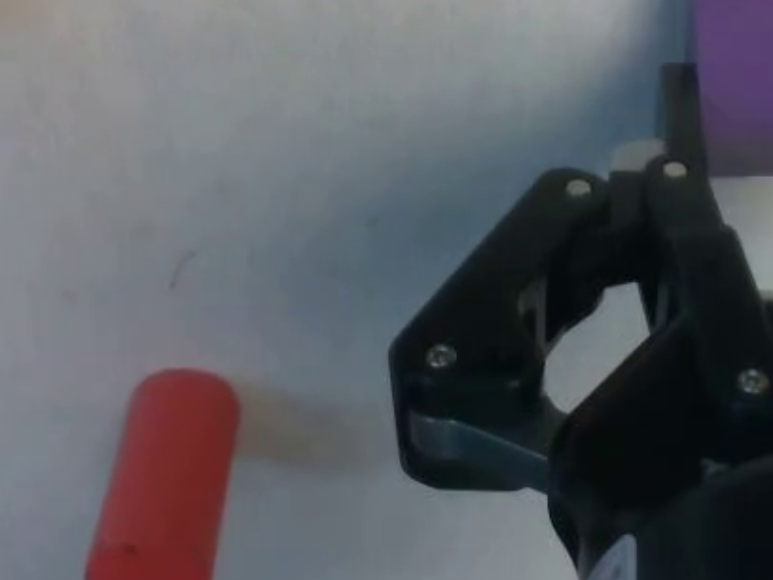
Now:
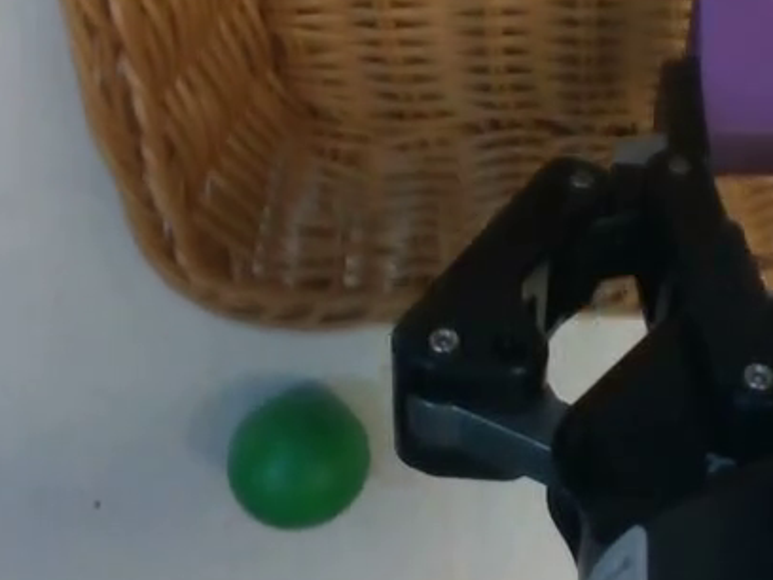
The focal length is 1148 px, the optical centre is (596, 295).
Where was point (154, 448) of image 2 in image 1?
out of view
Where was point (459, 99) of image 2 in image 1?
out of view
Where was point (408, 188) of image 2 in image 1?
out of view
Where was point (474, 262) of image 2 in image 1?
moved
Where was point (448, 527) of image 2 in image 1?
[100, 138]
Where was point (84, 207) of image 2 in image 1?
out of view
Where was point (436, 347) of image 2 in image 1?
moved
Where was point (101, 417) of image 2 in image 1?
out of view
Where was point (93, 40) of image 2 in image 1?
out of view
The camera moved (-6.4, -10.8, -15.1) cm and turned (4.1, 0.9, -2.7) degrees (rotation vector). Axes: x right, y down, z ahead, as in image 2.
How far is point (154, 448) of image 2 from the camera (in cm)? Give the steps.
In image 1: out of view, so can't triangulate
Depth by eye: about 38.5 cm
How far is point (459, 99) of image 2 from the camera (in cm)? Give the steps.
In image 1: out of view, so can't triangulate
Depth by eye: about 31.9 cm
